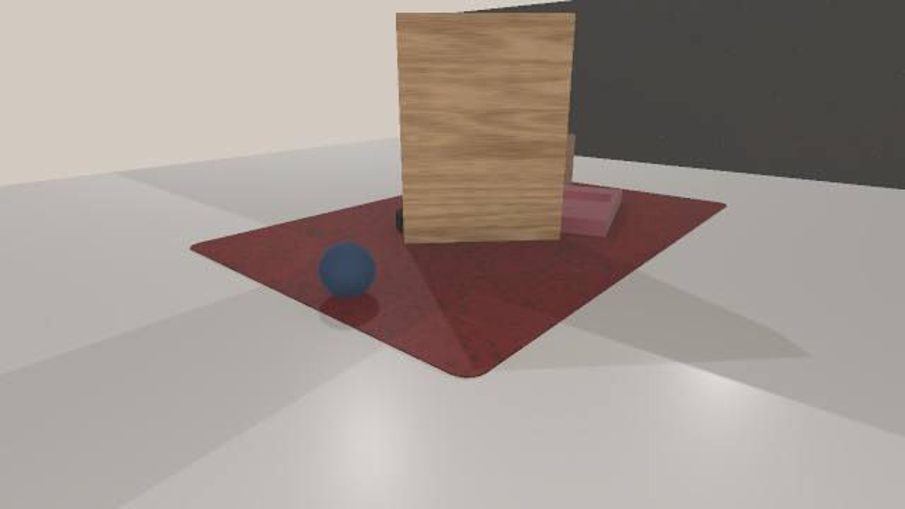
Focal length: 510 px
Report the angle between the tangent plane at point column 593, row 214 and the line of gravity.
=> 88 degrees.
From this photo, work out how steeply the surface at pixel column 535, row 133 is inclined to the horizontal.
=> 90 degrees.
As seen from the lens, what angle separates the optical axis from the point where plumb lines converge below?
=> 71 degrees.
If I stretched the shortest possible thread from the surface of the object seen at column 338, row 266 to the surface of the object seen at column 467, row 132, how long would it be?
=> 109 mm.
